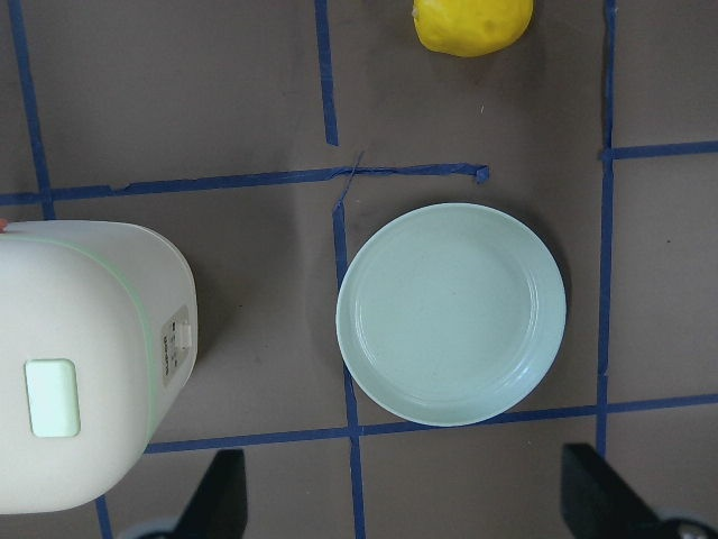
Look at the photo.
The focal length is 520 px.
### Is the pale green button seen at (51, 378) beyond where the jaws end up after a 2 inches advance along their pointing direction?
yes

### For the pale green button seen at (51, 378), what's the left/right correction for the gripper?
Around 0.180 metres to the left.

